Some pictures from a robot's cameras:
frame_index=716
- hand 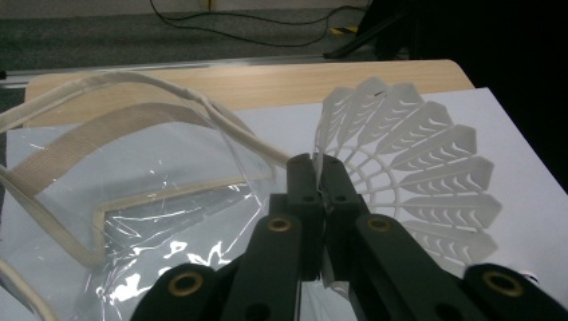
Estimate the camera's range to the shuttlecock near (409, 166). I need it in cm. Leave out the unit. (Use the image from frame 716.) 15.2
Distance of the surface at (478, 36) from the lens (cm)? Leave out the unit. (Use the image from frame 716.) 111.8
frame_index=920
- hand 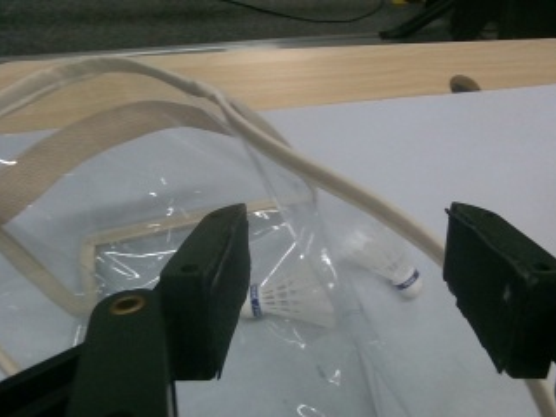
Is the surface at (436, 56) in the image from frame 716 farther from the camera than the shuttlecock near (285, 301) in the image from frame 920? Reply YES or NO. YES
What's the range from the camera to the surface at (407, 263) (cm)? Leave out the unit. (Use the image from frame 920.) 32.8
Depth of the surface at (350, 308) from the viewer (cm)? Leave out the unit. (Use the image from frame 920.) 33.5
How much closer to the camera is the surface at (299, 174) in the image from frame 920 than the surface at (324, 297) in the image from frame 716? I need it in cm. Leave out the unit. 15.7
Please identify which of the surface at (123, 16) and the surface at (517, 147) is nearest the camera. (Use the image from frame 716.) surface at (517, 147)
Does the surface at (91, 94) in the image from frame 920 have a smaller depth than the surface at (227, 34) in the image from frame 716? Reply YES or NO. YES
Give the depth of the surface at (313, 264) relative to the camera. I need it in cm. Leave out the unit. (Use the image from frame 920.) 34.6
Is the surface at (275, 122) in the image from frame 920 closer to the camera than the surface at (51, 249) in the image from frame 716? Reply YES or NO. NO
